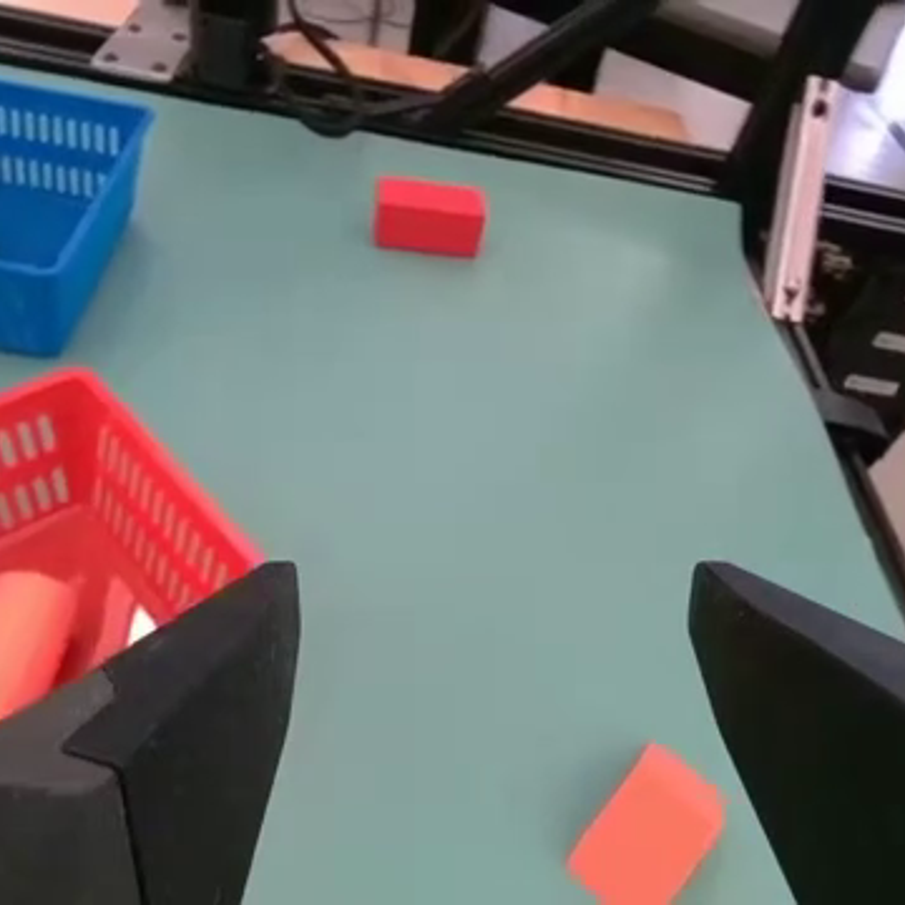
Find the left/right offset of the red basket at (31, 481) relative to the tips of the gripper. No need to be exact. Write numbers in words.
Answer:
left: fifteen centimetres
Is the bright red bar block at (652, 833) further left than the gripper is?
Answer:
nope
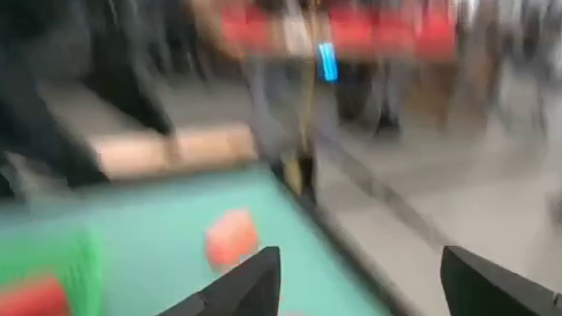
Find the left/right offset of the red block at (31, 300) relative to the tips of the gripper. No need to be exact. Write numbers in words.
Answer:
left: twenty-six centimetres
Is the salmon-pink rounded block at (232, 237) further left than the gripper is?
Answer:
yep
